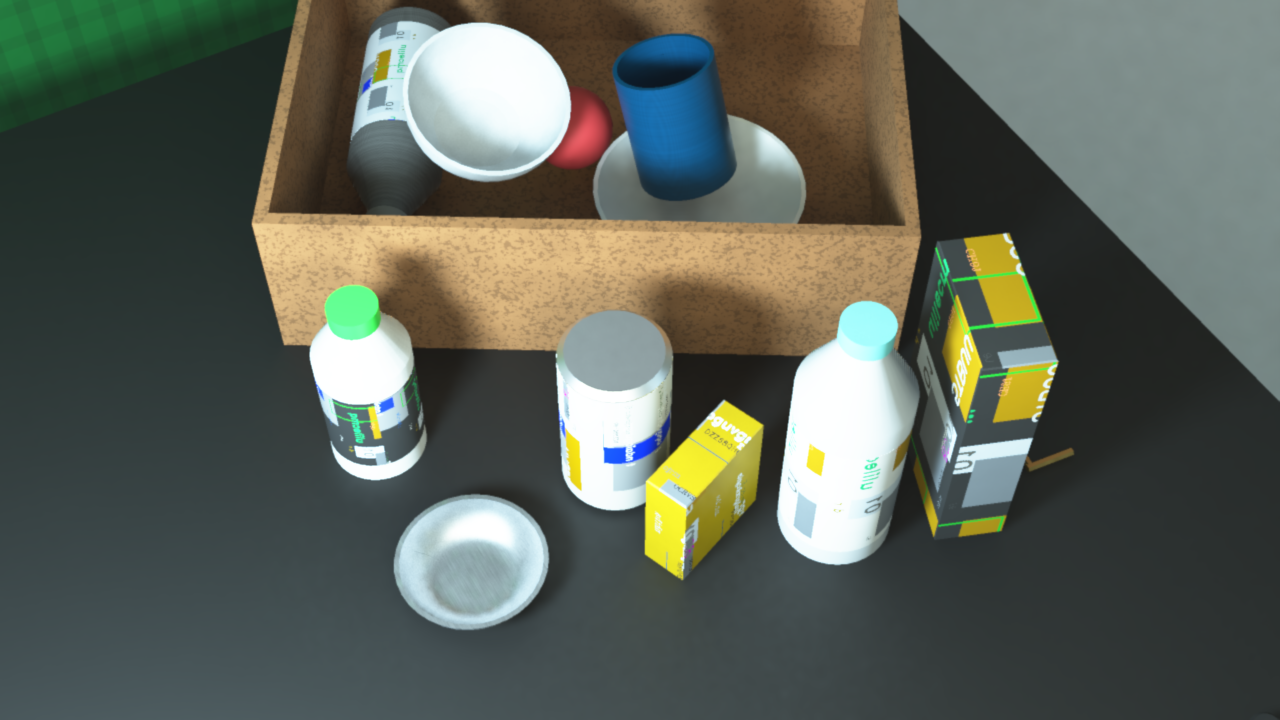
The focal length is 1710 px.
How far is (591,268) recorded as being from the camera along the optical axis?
3.443 feet

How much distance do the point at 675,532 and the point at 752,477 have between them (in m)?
0.069

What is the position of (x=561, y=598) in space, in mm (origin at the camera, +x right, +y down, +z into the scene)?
(-46, 141, 1008)

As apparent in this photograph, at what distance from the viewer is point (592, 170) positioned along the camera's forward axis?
1.209 meters

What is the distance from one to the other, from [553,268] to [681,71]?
18.9 cm

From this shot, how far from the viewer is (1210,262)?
2.024m

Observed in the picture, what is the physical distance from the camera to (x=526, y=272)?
1.054m

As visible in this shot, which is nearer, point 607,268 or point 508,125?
point 607,268

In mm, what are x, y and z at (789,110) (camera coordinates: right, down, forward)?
(109, -182, 1246)

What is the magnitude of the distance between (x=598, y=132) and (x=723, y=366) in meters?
0.183

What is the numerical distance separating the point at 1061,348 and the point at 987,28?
123.6 centimetres

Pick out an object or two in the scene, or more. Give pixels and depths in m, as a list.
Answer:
- bowl (471, 562): 1.017 m
- can (614, 406): 0.951 m

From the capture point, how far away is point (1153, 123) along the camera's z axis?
2.161 m

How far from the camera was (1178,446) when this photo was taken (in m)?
1.075

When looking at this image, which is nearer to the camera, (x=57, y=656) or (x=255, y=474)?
(x=57, y=656)

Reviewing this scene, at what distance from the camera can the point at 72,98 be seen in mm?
1435

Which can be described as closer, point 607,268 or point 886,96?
point 607,268

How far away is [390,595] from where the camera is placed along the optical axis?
3.308 feet
